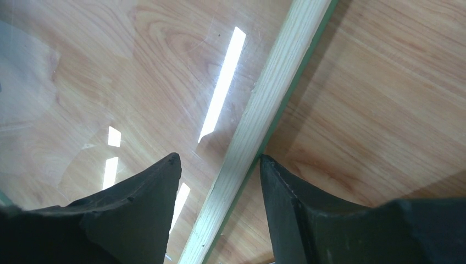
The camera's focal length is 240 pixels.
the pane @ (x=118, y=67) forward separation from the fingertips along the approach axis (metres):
0.08
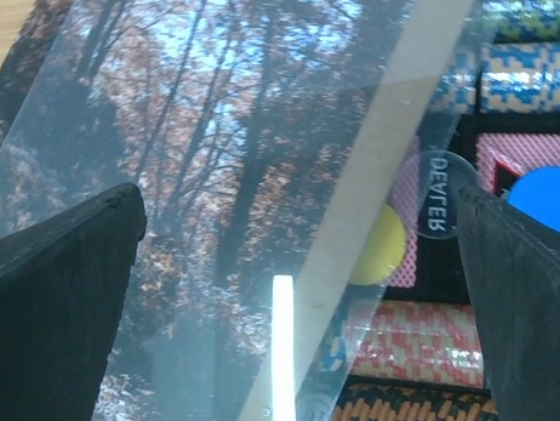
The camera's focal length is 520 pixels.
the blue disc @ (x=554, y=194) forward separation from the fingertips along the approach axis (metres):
0.07
